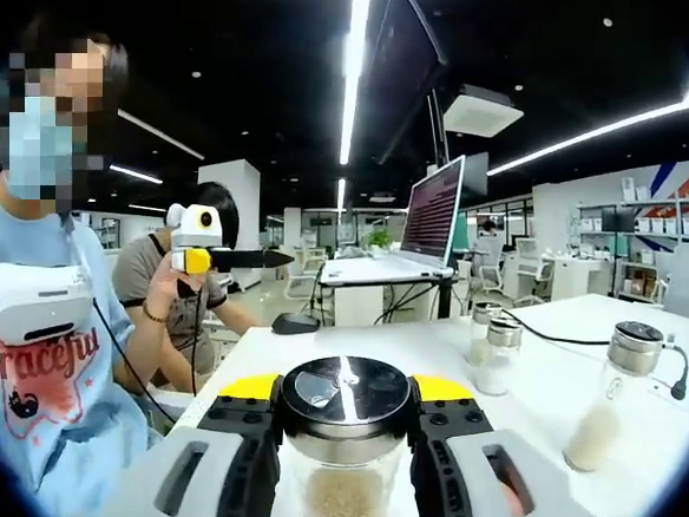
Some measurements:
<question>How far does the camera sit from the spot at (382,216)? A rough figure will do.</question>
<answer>Roughly 17 ft</answer>
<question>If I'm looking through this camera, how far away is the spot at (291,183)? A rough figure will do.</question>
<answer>Roughly 17 ft</answer>
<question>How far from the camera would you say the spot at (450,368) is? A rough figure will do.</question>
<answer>Roughly 1 ft</answer>
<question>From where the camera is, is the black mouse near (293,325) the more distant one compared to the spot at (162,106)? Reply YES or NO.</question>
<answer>NO</answer>
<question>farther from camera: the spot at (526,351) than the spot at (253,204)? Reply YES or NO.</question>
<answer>NO</answer>
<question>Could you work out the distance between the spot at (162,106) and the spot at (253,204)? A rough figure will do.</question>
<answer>Roughly 9 ft</answer>
